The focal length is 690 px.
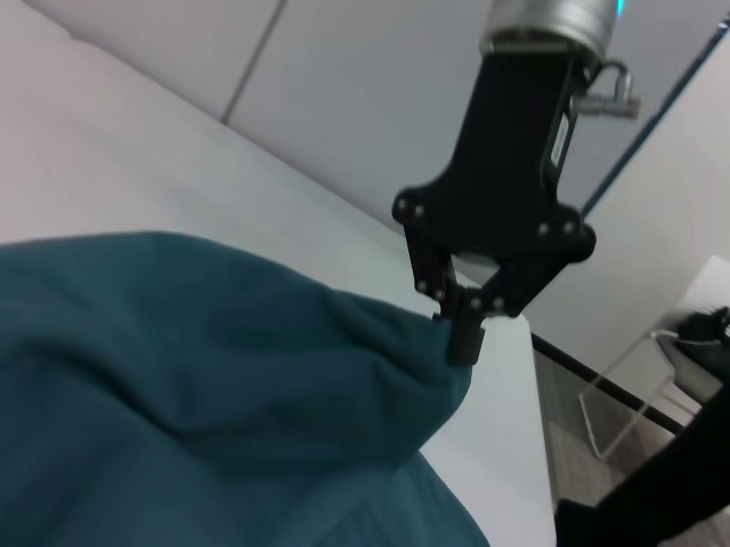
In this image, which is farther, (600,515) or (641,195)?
(641,195)

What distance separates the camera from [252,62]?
2.386 feet

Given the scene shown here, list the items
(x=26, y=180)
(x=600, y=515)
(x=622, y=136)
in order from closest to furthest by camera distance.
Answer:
(x=26, y=180) → (x=622, y=136) → (x=600, y=515)

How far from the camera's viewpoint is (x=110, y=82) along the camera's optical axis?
68.0cm

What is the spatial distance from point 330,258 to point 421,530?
29.4 centimetres

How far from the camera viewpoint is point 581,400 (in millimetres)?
2686

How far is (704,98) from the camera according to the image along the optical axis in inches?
86.61

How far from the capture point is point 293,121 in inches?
29.06

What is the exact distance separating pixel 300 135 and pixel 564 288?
202.3cm

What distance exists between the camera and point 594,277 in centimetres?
252.7

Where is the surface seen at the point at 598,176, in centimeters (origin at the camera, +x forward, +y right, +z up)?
(70.5, 24.3, 10.2)

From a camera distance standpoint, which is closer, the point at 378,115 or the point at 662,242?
the point at 378,115

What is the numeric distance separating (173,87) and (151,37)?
0.06 meters

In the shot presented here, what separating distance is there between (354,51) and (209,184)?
0.719 ft

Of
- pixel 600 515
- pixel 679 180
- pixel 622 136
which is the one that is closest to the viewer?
pixel 622 136

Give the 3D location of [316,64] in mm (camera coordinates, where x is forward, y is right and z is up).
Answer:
(713, -42, 218)

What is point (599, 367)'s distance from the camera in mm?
2642

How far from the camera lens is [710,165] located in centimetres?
226.8

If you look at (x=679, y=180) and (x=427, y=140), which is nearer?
(x=427, y=140)

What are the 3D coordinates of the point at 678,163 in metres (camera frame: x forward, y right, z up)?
(2.289, 1.045, 0.372)

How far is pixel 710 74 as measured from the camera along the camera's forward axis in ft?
7.13

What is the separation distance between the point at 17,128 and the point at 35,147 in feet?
0.08

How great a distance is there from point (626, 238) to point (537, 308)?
41.1 cm
